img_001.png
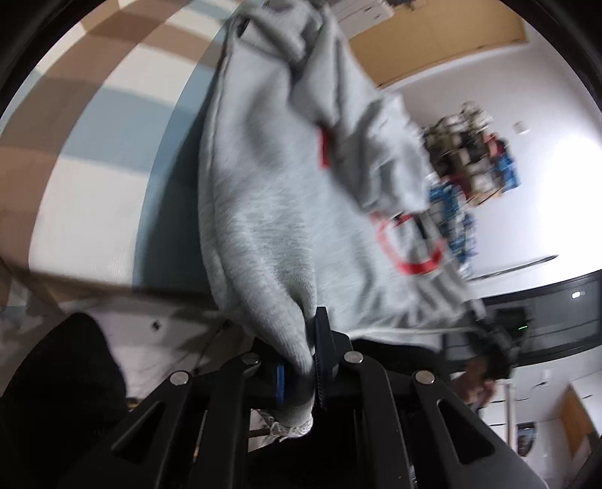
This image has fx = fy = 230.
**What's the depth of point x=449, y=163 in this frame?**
46.9 inches

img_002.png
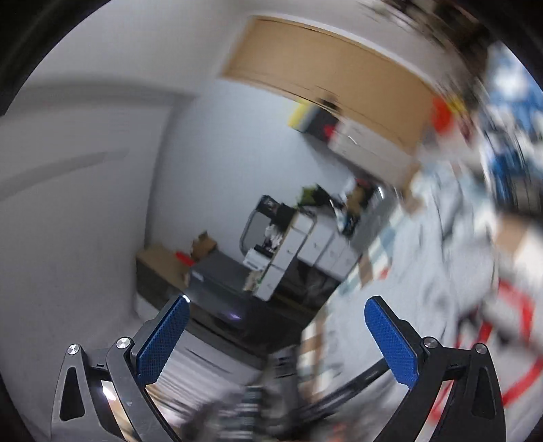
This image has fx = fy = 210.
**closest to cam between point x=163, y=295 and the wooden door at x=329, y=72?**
the wooden door at x=329, y=72

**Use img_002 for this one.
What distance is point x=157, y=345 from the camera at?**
2.7 inches

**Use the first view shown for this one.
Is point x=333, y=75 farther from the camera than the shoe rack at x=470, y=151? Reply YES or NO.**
NO

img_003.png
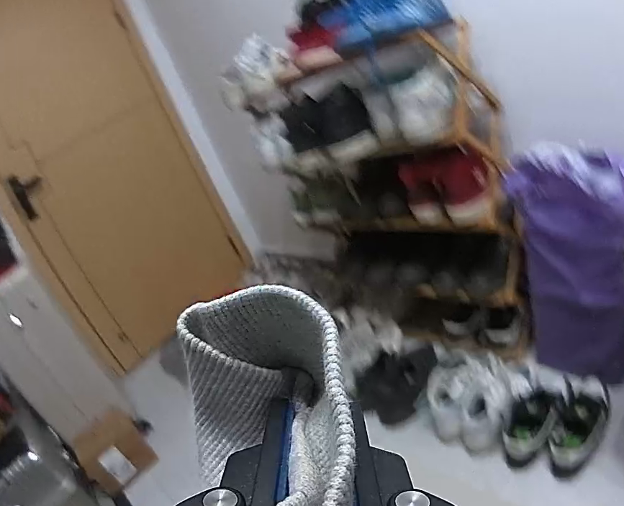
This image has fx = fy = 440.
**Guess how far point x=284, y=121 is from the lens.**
41.8 inches

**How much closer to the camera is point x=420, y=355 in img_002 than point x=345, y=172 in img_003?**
42.9 inches

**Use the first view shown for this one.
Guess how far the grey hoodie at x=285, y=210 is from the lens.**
5.5 inches

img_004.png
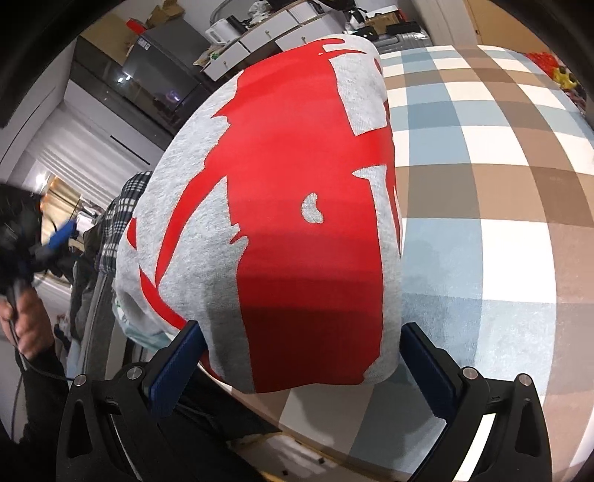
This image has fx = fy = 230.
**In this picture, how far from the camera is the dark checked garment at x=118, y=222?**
11.7 inches

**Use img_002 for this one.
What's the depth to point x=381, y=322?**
3.3 inches

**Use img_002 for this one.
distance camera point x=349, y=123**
47.9 inches

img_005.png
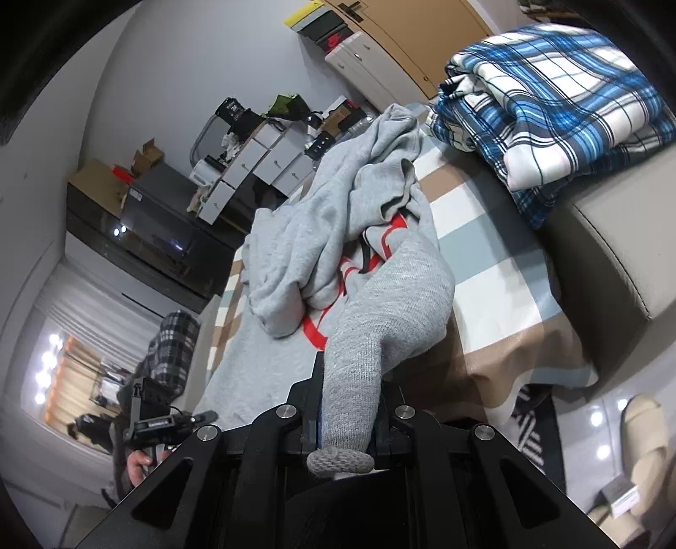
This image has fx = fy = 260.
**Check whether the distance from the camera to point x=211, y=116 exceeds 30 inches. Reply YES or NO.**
YES

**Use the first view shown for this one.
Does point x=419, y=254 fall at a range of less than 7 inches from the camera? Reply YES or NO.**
NO

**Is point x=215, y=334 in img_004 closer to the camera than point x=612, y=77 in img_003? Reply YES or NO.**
YES

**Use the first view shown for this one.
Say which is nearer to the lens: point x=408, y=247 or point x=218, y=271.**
point x=218, y=271

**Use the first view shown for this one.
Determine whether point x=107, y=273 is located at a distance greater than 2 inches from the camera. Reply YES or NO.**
YES

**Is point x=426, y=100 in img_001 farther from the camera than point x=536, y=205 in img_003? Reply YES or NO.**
YES

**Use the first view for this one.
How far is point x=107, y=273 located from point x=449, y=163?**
65.1 inches

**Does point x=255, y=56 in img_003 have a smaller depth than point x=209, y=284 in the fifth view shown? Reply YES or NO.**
YES

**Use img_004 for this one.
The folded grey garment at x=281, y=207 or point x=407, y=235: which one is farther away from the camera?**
point x=407, y=235

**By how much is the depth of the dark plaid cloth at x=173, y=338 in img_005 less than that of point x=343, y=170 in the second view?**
47.5 inches

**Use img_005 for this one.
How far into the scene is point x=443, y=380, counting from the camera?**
6.6 inches

